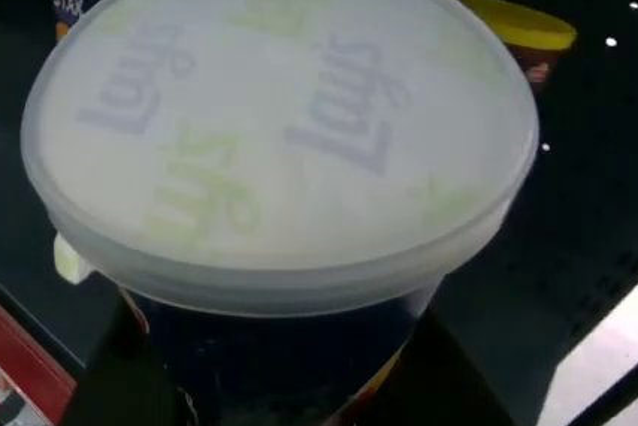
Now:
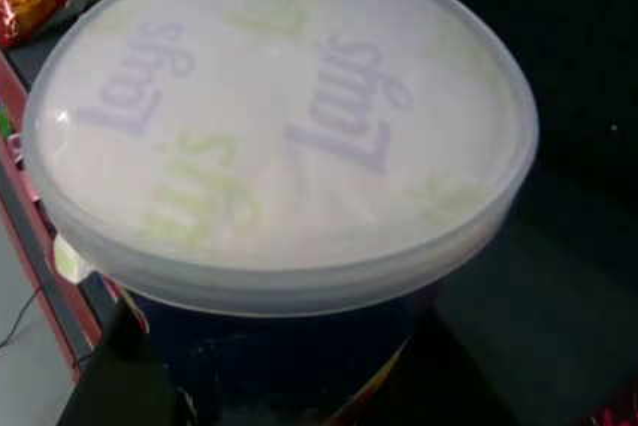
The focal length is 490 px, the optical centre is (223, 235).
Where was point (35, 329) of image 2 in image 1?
out of view
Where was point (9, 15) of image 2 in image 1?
out of view
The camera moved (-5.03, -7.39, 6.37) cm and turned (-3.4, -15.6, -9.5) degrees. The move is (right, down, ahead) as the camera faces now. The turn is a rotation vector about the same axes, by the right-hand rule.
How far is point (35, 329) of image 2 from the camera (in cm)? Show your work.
In image 1: out of view, so can't triangulate
Depth ≈ 126.4 cm
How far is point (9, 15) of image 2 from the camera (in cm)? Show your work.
In image 1: out of view, so can't triangulate
Depth ≈ 55.9 cm
